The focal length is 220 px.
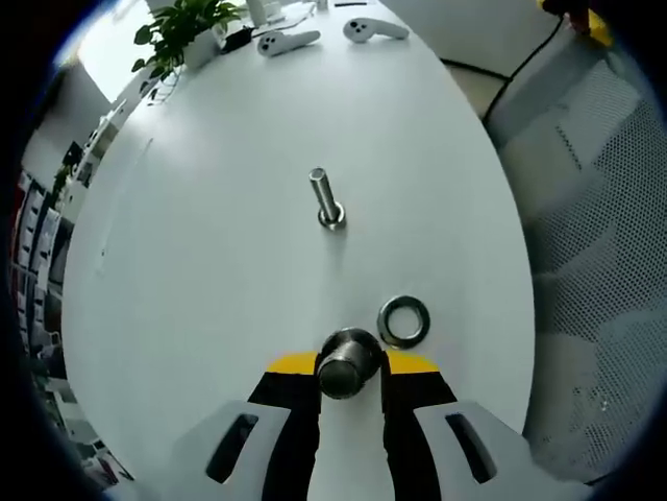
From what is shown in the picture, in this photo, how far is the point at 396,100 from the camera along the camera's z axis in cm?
21.9

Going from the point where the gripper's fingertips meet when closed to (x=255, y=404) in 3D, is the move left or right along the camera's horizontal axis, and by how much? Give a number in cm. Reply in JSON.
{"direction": "left", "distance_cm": 3.0}

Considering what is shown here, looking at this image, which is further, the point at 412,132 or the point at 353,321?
the point at 412,132

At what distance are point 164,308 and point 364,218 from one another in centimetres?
22.8

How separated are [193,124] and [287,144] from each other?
0.778 ft

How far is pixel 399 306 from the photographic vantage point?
0.480ft

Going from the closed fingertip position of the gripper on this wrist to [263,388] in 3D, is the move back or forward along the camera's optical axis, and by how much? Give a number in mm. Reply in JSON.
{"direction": "back", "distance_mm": 52}

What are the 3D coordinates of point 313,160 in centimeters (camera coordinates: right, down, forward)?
(-3.4, -9.1, 19.9)

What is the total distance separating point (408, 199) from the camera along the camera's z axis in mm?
177

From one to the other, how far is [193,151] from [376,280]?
306 millimetres

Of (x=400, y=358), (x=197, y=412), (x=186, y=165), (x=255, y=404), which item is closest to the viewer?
(x=255, y=404)

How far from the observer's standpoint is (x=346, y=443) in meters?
0.125

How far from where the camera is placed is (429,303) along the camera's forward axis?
5.94 inches

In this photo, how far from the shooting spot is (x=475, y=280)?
0.152m

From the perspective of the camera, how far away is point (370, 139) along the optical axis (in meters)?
0.201

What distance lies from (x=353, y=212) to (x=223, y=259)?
0.125 m

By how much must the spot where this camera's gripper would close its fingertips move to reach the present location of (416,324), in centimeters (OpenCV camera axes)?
(5.1, -0.1, 2.1)

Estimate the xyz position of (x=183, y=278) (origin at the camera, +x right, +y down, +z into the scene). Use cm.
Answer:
(-16.7, 2.4, 17.7)

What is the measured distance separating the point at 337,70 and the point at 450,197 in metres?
0.273

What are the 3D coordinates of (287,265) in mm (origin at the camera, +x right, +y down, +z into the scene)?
(-49, 9, 171)

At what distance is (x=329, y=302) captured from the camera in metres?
0.160

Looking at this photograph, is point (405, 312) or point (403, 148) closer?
point (405, 312)

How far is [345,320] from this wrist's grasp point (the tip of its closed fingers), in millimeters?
30

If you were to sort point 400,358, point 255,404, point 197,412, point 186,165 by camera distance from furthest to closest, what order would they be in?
point 186,165 > point 197,412 > point 400,358 > point 255,404

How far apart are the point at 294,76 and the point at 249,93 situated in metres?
0.078

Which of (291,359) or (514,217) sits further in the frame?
(514,217)

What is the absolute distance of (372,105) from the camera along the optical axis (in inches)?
8.59
